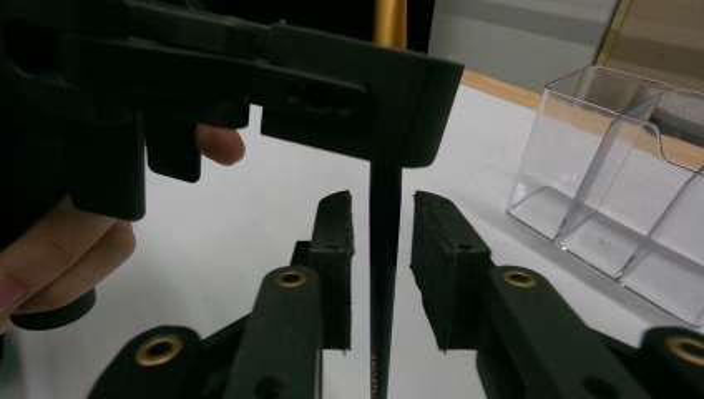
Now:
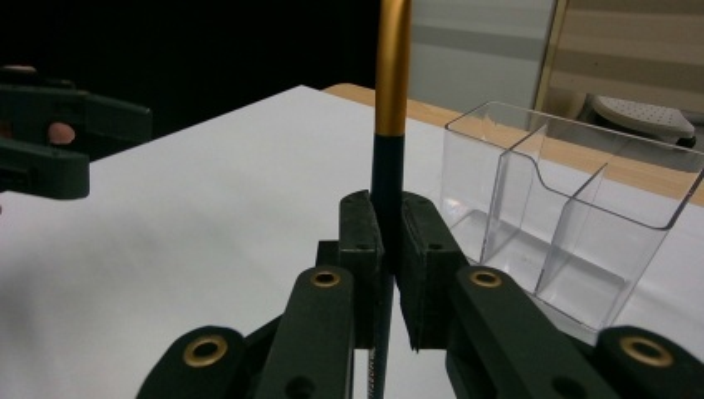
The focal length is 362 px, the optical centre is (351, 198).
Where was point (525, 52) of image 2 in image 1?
[582, 38]
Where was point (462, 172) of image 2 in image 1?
[551, 140]
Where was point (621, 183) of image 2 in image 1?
out of view
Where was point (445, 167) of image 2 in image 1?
[531, 134]
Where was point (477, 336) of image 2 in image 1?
on the gripper
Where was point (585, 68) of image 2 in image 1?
[646, 59]
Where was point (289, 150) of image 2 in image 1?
hidden
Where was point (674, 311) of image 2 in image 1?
out of view
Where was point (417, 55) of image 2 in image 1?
[463, 30]
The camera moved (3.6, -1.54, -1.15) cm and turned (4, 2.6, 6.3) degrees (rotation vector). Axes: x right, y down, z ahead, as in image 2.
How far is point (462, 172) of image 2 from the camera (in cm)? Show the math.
In image 1: (551, 140)
Lens distortion: small
Without the rotation = (551, 140) rotated by (-4, -2.6, -6.3) degrees = (522, 147)
Parallax in x = 522 − 462 = 60 px
Pixels from centre = 522 − 351 = 171 px
Depth = (focal length × move right − pixels from centre × move ahead) / parallax = (362 × 3.6 − 171 × (-1.15)) / 60 = (1303.2 − (-196.65)) / 60 = 1499.85 / 60 = 25.0 cm
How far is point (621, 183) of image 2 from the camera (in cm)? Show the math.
In image 1: out of view, so can't triangulate
Estimated depth ≈ 22.3 cm
